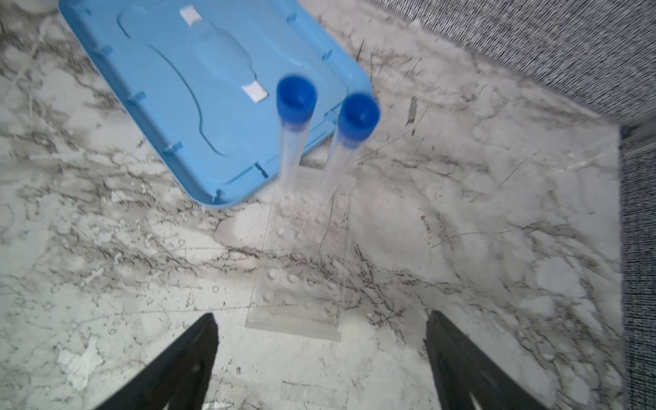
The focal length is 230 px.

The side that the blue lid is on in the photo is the left.
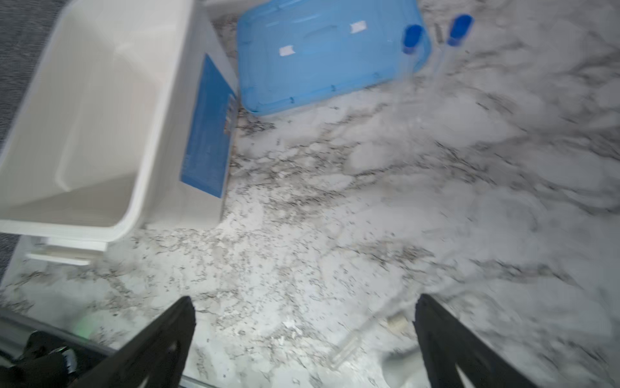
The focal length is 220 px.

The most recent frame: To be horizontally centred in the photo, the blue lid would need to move left.
